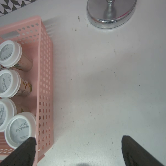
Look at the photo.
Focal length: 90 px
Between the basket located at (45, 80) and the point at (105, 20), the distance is 24.0 cm.
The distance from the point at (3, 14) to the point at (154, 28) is 60.8 cm.
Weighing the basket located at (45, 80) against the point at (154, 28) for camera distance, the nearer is the basket located at (45, 80).
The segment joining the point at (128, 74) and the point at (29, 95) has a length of 29.8 cm.
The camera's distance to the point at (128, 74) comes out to 26.4 cm.
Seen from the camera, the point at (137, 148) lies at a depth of 7.5 cm.
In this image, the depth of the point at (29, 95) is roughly 27.8 cm.
